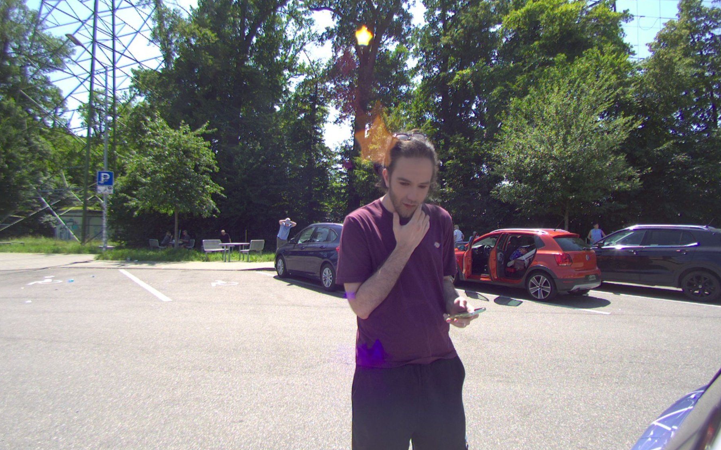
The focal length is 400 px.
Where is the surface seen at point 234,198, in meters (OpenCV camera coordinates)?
(-8.24, -1.64, 25.68)

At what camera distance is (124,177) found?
2971 centimetres

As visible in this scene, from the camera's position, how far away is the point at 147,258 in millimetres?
16128

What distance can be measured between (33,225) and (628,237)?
187ft

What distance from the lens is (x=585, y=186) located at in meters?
16.7

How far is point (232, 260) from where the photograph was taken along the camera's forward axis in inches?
666

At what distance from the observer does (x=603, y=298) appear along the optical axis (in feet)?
28.3

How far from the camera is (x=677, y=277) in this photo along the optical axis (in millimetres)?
9050

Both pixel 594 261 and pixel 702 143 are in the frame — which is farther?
pixel 702 143

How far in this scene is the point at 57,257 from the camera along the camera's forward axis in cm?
1669

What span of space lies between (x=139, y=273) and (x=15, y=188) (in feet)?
74.4

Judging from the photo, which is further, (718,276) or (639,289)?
(639,289)

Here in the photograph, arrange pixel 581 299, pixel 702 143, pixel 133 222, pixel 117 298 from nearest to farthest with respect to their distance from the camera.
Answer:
pixel 117 298 < pixel 581 299 < pixel 702 143 < pixel 133 222

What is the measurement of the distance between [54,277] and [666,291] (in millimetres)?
15820

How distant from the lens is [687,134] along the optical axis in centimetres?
2122

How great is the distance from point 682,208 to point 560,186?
745 centimetres

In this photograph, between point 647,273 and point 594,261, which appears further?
point 647,273

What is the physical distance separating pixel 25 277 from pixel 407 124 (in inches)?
539

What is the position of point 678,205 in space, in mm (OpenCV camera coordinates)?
(16026, -947, 20719)

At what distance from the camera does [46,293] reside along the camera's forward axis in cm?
832

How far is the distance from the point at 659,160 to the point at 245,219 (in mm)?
25737

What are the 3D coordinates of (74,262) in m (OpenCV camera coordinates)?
(-11.07, 1.39, 15.01)

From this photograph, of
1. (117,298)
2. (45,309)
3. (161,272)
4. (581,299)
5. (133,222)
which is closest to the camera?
(45,309)
